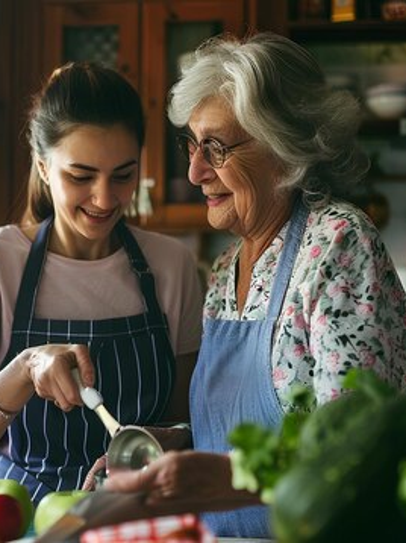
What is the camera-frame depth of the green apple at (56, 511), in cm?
104.7
